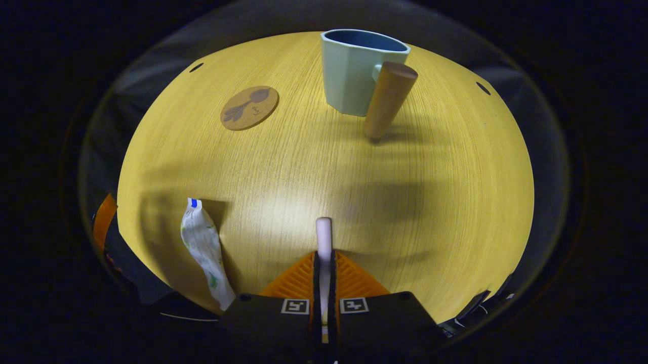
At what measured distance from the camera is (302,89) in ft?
0.585

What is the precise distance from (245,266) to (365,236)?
0.438 ft

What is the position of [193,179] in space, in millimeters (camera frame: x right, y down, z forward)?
(-172, -10, 161)

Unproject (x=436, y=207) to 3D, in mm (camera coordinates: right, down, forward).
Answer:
(122, 26, 145)

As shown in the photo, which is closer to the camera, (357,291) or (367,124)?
(357,291)

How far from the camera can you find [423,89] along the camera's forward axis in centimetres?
17.4

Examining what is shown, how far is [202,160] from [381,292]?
0.243 metres

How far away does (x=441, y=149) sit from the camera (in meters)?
0.155

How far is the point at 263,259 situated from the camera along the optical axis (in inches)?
5.64

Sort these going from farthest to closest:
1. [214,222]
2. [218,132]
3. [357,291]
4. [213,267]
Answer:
[218,132] → [214,222] → [213,267] → [357,291]

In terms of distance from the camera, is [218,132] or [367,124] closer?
[367,124]

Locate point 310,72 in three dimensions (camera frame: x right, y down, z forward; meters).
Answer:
(-0.021, -0.193, 0.185)

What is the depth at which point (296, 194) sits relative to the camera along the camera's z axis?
15.4 centimetres

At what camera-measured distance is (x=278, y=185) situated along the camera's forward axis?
0.514 feet

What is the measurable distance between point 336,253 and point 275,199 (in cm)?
8.2

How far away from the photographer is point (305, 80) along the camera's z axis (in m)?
0.182

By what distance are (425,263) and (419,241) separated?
0.109ft

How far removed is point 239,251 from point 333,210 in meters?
0.115

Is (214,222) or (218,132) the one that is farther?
(218,132)

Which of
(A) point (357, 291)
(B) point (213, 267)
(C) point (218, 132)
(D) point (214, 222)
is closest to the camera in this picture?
(A) point (357, 291)

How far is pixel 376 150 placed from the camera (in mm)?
159

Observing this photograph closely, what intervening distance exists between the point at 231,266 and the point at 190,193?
0.384 feet

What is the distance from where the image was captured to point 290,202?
15.3 cm
